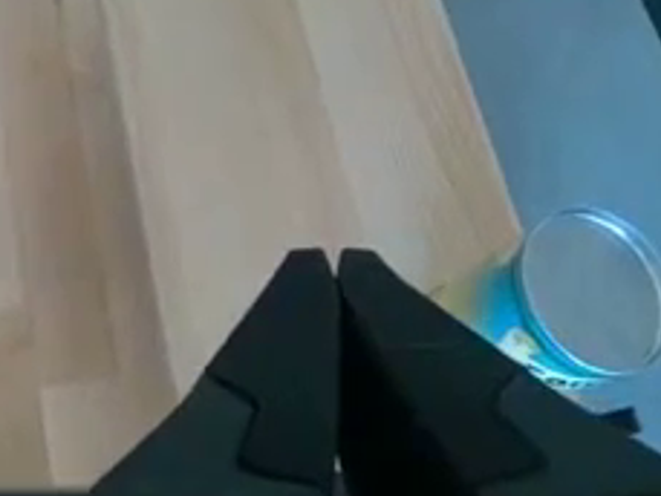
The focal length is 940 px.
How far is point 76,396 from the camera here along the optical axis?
1.761 ft

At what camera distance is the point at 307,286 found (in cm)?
9.5

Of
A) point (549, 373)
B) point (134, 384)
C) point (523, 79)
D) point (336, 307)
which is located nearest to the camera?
point (336, 307)

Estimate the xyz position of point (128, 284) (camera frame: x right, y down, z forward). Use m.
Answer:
(-0.125, 0.022, 0.570)

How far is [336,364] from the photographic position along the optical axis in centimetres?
8.2

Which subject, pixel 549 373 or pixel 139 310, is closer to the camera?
pixel 549 373

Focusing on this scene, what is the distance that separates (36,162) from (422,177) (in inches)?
9.74

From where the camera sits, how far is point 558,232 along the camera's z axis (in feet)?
1.279

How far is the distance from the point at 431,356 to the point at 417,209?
0.405 m

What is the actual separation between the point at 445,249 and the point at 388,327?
0.398 meters

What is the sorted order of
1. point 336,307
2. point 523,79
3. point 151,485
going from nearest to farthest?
point 151,485, point 336,307, point 523,79

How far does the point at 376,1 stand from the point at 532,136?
1377 millimetres

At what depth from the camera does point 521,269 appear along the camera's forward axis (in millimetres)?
379

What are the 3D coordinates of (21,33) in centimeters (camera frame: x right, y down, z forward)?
(-20.8, -14.4, 59.7)

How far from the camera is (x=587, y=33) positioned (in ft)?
6.584

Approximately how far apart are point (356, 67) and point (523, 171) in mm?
1355

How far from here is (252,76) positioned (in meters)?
0.474

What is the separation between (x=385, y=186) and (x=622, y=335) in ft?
0.473

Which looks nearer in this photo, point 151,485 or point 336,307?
point 151,485

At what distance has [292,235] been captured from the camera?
0.453 m

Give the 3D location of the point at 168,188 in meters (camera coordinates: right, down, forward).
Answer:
(-0.077, -0.028, 0.437)

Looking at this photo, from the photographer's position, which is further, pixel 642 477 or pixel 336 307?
pixel 336 307

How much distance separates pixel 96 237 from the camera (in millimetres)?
571
